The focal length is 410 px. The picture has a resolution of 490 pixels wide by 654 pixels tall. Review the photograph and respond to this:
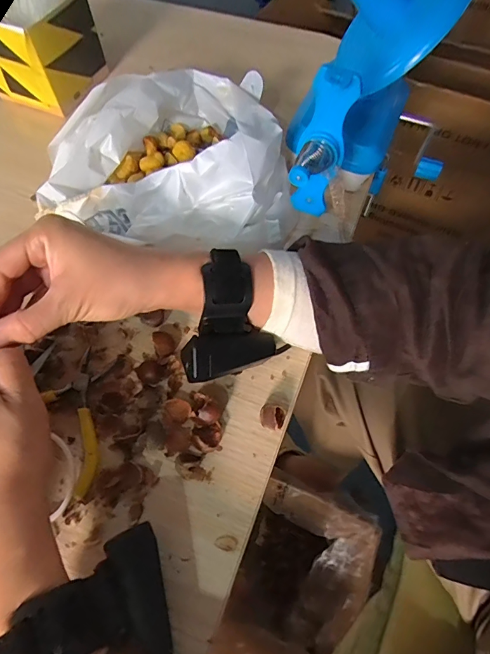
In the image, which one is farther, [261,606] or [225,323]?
[261,606]

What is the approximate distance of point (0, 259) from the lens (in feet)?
0.85

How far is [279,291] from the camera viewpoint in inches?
11.81

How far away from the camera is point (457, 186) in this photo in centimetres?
93.4

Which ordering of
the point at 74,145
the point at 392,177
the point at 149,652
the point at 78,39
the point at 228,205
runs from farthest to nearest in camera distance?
the point at 392,177 → the point at 78,39 → the point at 74,145 → the point at 228,205 → the point at 149,652

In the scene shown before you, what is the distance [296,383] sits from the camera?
336mm

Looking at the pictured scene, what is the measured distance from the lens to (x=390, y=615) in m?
0.51

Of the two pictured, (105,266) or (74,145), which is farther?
(74,145)

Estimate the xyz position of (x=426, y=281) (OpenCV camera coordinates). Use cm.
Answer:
(14.0, -3.5, 31.1)

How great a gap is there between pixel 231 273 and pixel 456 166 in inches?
31.98

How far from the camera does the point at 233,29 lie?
0.58 m

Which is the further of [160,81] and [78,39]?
[78,39]

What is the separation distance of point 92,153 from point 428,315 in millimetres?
341

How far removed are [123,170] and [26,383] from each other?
0.826ft

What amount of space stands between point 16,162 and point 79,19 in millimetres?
183

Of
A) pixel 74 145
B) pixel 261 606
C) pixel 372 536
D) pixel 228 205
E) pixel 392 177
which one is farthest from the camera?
pixel 392 177

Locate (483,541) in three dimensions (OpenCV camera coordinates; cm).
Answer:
(24.7, 22.2, 42.0)

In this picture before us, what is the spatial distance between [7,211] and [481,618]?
65.7 centimetres

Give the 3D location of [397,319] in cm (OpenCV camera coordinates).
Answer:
(11.4, -0.6, 30.4)

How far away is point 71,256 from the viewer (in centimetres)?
26.6

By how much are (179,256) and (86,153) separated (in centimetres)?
19.4

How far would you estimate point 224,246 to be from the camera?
14.06 inches

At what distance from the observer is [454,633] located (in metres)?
0.47
